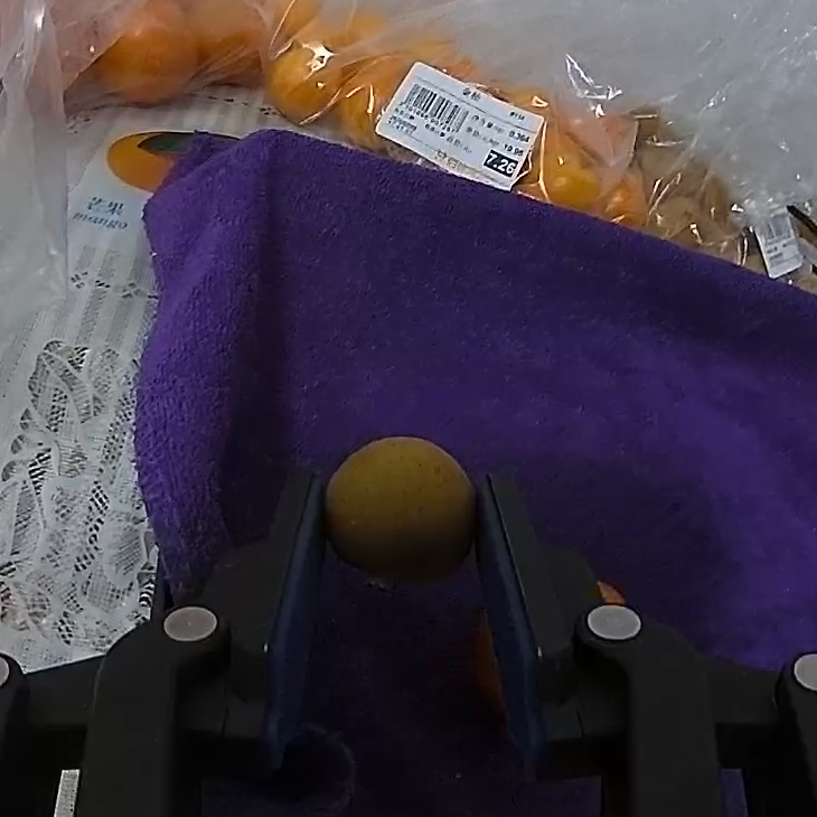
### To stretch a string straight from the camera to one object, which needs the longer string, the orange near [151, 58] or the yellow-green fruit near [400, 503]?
The orange

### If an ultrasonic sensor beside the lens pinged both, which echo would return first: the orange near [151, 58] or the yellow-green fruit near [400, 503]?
The yellow-green fruit

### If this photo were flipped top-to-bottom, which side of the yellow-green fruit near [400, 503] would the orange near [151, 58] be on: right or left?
Left

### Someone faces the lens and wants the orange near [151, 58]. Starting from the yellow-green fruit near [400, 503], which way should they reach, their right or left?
Right

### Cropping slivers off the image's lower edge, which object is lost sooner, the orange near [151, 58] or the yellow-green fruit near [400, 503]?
The yellow-green fruit

